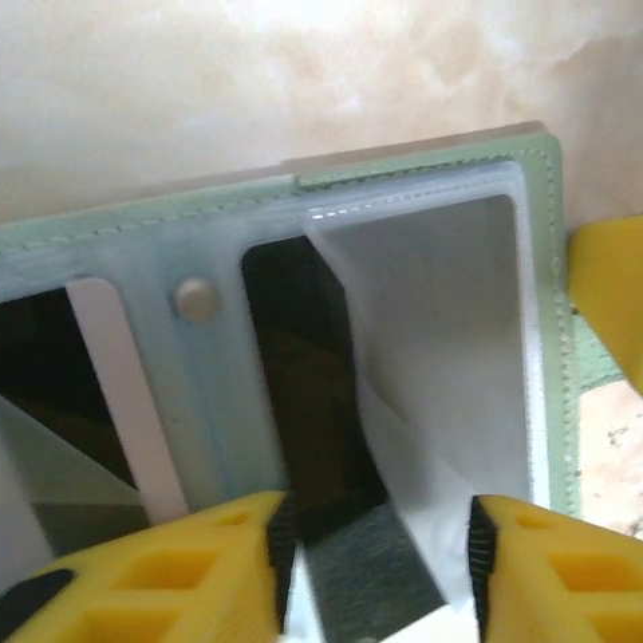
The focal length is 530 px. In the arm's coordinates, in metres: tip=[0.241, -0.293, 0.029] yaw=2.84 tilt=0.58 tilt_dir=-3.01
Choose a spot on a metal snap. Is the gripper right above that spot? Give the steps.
Metal snap: pixel (197, 299)
Going straight down, the gripper lands at: (354, 490)
Gap right in the image ≈ -0.027 m
Gap up in the image ≈ 0.041 m
Image right, in the arm's axes = (cos(yaw), sin(yaw)) = (cos(2.84), sin(2.84)) = (-0.955, 0.297)
Image up, in the arm's axes = (-sin(yaw), cos(yaw)) = (-0.297, -0.955)
Move = gap right × image right + gap up × image up = -0.027 × (-0.955, 0.297) + 0.041 × (-0.297, -0.955) = (0.014, -0.047) m
Goal = tip + move = (0.241, -0.293) + (0.014, -0.047) = (0.255, -0.340) m
Distance to move = √(0.014² + (-0.047)²) = 0.049 m
Lined up (within 0.02 m)? 0.049 ≥ 0.02, so no
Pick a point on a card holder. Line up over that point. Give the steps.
Card holder: pixel (414, 158)
Going straight down, the gripper lands at: (354, 490)
Gap right in the image ≈ 0.014 m
Gap up in the image ≈ 0.063 m
Image right, in the arm's axes = (cos(yaw), sin(yaw)) = (cos(2.84), sin(2.84)) = (-0.955, 0.297)
Image up, in the arm's axes = (-sin(yaw), cos(yaw)) = (-0.297, -0.955)
Move = gap right × image right + gap up × image up = 0.014 × (-0.955, 0.297) + 0.063 × (-0.297, -0.955) = (-0.032, -0.056) m
Goal = tip + move = (0.241, -0.293) + (-0.032, -0.056) = (0.209, -0.349) m
Distance to move = √((-0.032)² + (-0.056)²) = 0.064 m
Already lined up (within 0.02 m)? 0.064 ≥ 0.02, so no
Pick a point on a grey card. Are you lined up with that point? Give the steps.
Grey card: pixel (361, 583)
Going straight down, the gripper lands at: (354, 490)
Gap right in the image ≈ 0.001 m
Gap up in the image ≈ -0.022 m
Image right, in the arm's axes = (cos(yaw), sin(yaw)) = (cos(2.84), sin(2.84)) = (-0.955, 0.297)
Image up, in the arm's axes = (-sin(yaw), cos(yaw)) = (-0.297, -0.955)
Move = gap right × image right + gap up × image up = 0.001 × (-0.955, 0.297) + (-0.022) × (-0.297, -0.955) = (0.006, 0.021) m
Goal = tip + move = (0.241, -0.293) + (0.006, 0.021) = (0.247, -0.272) m
Distance to move = √(0.006² + 0.021²) = 0.022 m
Lined up (within 0.02 m)? 0.022 ≥ 0.02, so no
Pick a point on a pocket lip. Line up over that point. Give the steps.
Pocket lip: pixel (411, 204)
Going straight down, the gripper lands at: (354, 490)
Gap right in the image ≈ 0.011 m
Gap up in the image ≈ 0.055 m
Image right, in the arm's axes = (cos(yaw), sin(yaw)) = (cos(2.84), sin(2.84)) = (-0.955, 0.297)
Image up, in the arm's axes = (-sin(yaw), cos(yaw)) = (-0.297, -0.955)
Move = gap right × image right + gap up × image up = 0.011 × (-0.955, 0.297) + 0.055 × (-0.297, -0.955) = (-0.027, -0.049) m
Goal = tip + move = (0.241, -0.293) + (-0.027, -0.049) = (0.214, -0.342) m
Distance to move = √((-0.027)² + (-0.049)²) = 0.056 m
Already lined up (within 0.02 m)? 0.056 ≥ 0.02, so no
